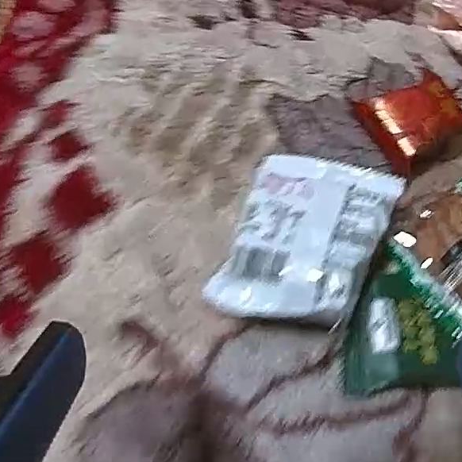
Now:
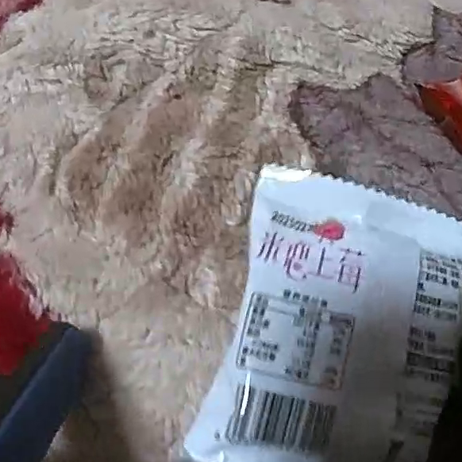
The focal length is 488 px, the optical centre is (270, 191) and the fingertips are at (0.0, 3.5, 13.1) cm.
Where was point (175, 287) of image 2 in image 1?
[185, 190]
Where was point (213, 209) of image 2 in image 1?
[214, 152]
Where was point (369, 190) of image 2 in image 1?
[314, 157]
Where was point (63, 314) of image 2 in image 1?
[117, 195]
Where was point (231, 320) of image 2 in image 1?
[218, 210]
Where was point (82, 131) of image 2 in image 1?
[141, 106]
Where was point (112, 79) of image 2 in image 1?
[161, 80]
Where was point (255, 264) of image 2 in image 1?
[255, 190]
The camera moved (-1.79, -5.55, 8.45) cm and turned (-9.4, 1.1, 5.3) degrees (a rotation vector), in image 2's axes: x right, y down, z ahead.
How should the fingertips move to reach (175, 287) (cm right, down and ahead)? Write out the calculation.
Same point in image 1: (185, 190)
Lens distortion: small
Without the rotation = (185, 190) rotated by (9.4, -1.1, -5.3) degrees = (171, 118)
Shift in y = 118 - 287 = -169 px
Pixels from centre = 118 - 191 = -73 px
Depth = (focal length * move down - pixels from centre * move ahead) / shift = (488 * (-5.55) - (-73) * 8.45) / (-169) = (-2708.4 - (-616.85)) / (-169) = -2091.55 / (-169) = 12.4 cm
Right of the camera = (x - centre x) * depth / focal length = (175 - 270) * 12.4 / 488 = -2.4 cm
Down from the camera = (y - centre y) * depth / focal length = (287 - 191) * 12.4 / 488 = 2.4 cm
From the fingertips = (right, down, depth) - fingertips = (-2.4, 2.4, 12.4) - (0.0, 3.5, 13.1) = (-2.4, -1.1, -0.7) cm
Between the fingers? maybe
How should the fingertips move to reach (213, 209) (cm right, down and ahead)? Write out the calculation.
Same point in image 1: (214, 152)
Lens distortion: small
Without the rotation = (214, 152) rotated by (9.4, -1.1, -5.3) degrees = (196, 76)
Shift in y = 76 - 209 = -133 px
Pixels from centre = 76 - 191 = -115 px
Depth = (focal length * move down - pixels from centre * move ahead) / shift = (488 * (-5.55) - (-115) * 8.45) / (-133) = (-2708.4 - (-971.75)) / (-133) = -1736.65 / (-133) = 13.1 cm
Right of the camera = (x - centre x) * depth / focal length = (213 - 270) * 13.1 / 488 = -1.5 cm
Down from the camera = (y - centre y) * depth / focal length = (209 - 191) * 13.1 / 488 = 0.5 cm
From the fingertips = (right, down, depth) - fingertips = (-1.5, 0.5, 13.1) - (0.0, 3.5, 13.1) = (-1.5, -3.0, 0.0) cm
Between the fingers? no
